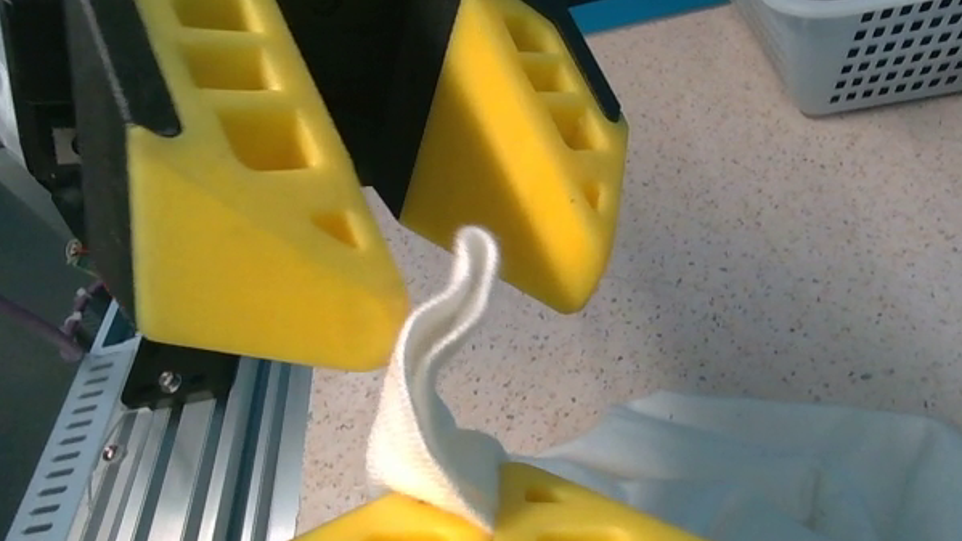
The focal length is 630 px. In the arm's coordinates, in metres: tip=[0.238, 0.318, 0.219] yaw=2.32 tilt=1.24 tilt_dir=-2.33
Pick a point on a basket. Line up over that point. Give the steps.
Basket: at (919, 40)
Going straight down, the gripper lands at: (493, 496)
Offset right in the picture ≈ 0.242 m
Offset up in the picture ≈ 0.321 m
Picture right, in the arm's axes = (cos(yaw), sin(yaw)) = (cos(2.32), sin(2.32)) = (-0.681, 0.732)
Picture up, in the arm's axes = (-sin(yaw), cos(yaw)) = (-0.732, -0.681)
Move = offset right * picture right + offset up * picture up = 0.242 * (-0.681, 0.732) + 0.321 * (-0.732, -0.681) = (-0.400, -0.041) m
Goal = tip + move = (0.238, 0.318) + (-0.400, -0.041) = (-0.162, 0.277) m
Length of the move = sqrt((-0.400)^2 + (-0.041)^2) = 0.402 m
Already lined up (within 0.02 m)? 0.402 >= 0.02, so no
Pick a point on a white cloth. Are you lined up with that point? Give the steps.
White cloth: at (858, 512)
Going straight down, the gripper lands at: (493, 496)
Offset right in the picture ≈ 0.113 m
Offset up in the picture ≈ 0.060 m (measured in the arm's xy plane; from this camera angle, the point appears below the landing spot)
Picture right, in the arm's axes = (cos(yaw), sin(yaw)) = (cos(2.32), sin(2.32)) = (-0.681, 0.732)
Picture up, in the arm's axes = (-sin(yaw), cos(yaw)) = (-0.732, -0.681)
Move = offset right * picture right + offset up * picture up = 0.113 * (-0.681, 0.732) + 0.060 * (-0.732, -0.681) = (-0.121, 0.042) m
Goal = tip + move = (0.238, 0.318) + (-0.121, 0.042) = (0.117, 0.360) m
Length of the move = sqrt((-0.121)^2 + 0.042^2) = 0.128 m
Lined up (within 0.02 m)? 0.128 >= 0.02, so no
